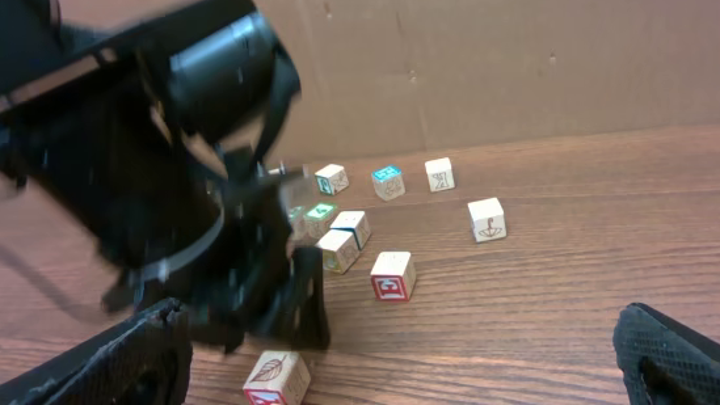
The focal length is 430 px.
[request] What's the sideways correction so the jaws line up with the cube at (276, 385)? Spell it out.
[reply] Left: nine centimetres.
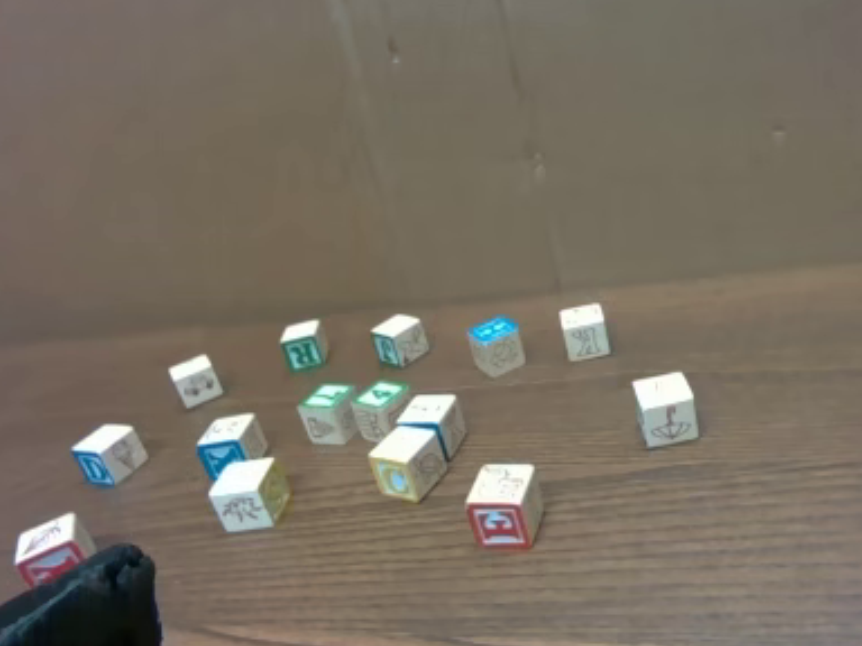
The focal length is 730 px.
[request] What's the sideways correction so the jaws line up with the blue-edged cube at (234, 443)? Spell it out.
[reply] Left: twenty centimetres.
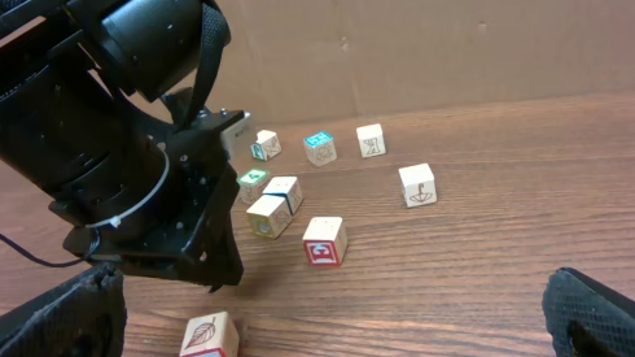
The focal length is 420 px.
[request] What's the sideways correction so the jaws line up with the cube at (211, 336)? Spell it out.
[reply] Left: nine centimetres.
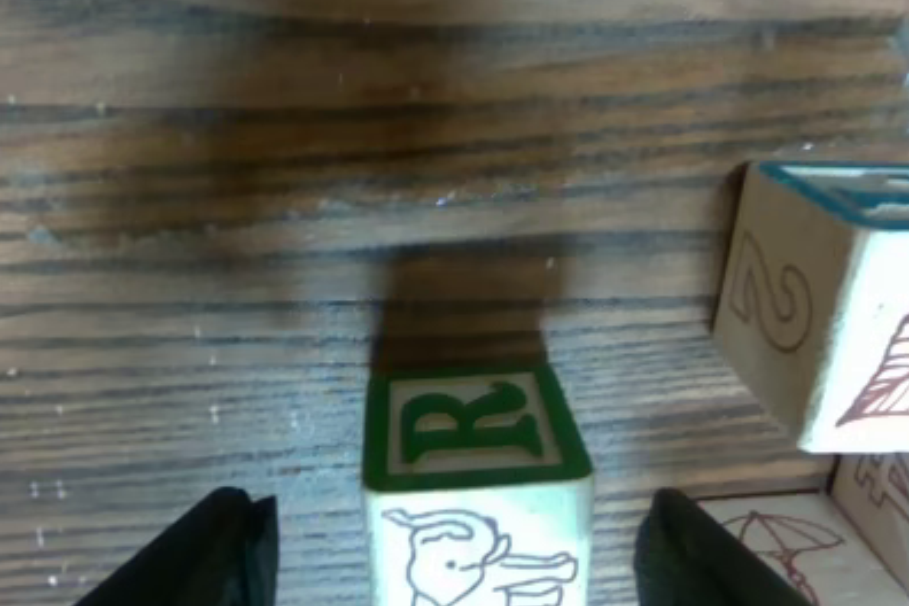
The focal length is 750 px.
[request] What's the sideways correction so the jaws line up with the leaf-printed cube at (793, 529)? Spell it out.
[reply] Right: six centimetres.
